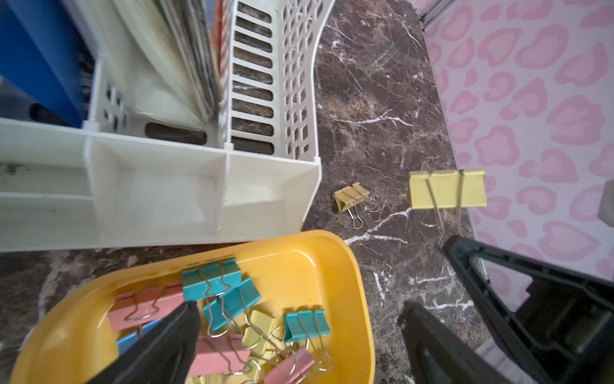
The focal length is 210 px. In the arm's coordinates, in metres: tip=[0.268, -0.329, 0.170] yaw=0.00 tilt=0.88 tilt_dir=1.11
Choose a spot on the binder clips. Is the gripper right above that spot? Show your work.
Binder clips: at (232, 299)
Going straight down, the gripper lands at: (234, 285)
Error right in the picture ≈ 0.000 m
Error up in the picture ≈ -0.013 m
Picture right, in the arm's axes = (cos(yaw), sin(yaw)) = (cos(0.00), sin(0.00)) = (1.000, 0.000)
Picture up, in the arm's axes = (-sin(yaw), cos(yaw)) = (0.000, 1.000)
Move = error right × picture right + error up × picture up = 0.000 × (1.000, 0.000) + (-0.013) × (0.000, 1.000) = (0.000, -0.013) m
New position = tip + move = (0.268, -0.329) + (0.000, -0.013) = (0.268, -0.342) m
Length of the move = √(0.000² + (-0.013)²) = 0.013 m
Lined up (within 0.02 m)? 0.013 < 0.02, so yes
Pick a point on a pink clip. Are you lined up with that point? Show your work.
Pink clip: at (145, 305)
Going straight down, the gripper lands at: (234, 285)
Error right in the picture ≈ -0.069 m
Error up in the picture ≈ -0.011 m
Picture right, in the arm's axes = (cos(yaw), sin(yaw)) = (cos(0.00), sin(0.00)) = (1.000, 0.000)
Picture up, in the arm's axes = (-sin(yaw), cos(yaw)) = (0.000, 1.000)
Move = error right × picture right + error up × picture up = -0.069 × (1.000, 0.000) + (-0.011) × (0.000, 1.000) = (-0.069, -0.011) m
New position = tip + move = (0.268, -0.329) + (-0.069, -0.011) = (0.199, -0.340) m
Length of the move = √((-0.069)² + (-0.011)²) = 0.070 m
Lined up (within 0.02 m)? 0.070 ≥ 0.02, so no
